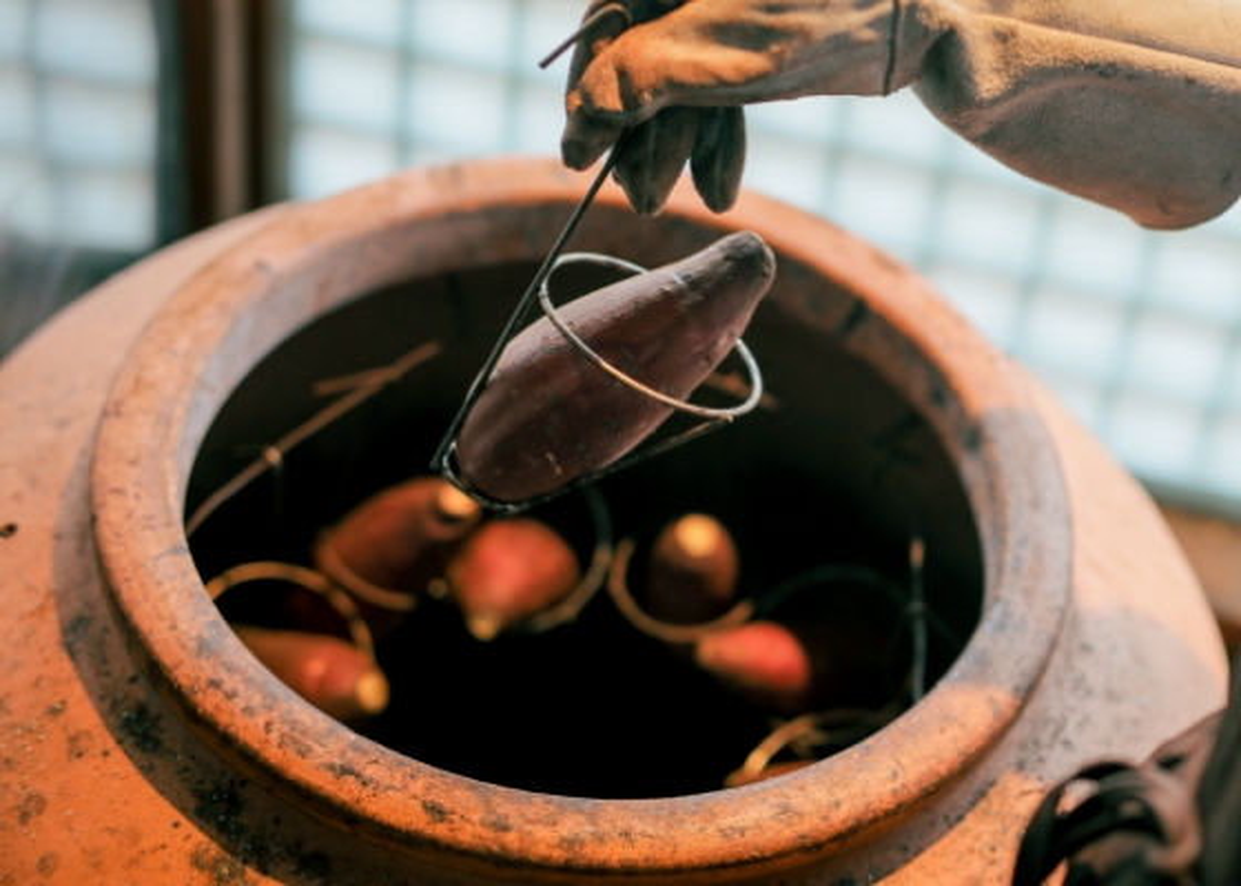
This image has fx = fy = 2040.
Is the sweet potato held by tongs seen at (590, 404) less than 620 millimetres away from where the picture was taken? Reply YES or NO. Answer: NO
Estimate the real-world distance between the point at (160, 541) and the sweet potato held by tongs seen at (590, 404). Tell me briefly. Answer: It's about 197 millimetres.
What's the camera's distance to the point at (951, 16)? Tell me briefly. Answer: The camera is 810 millimetres from the point at (951, 16).
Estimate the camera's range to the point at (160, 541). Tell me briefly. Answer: I'd estimate 879 millimetres.
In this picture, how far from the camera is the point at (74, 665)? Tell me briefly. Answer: Maybe 879 millimetres.
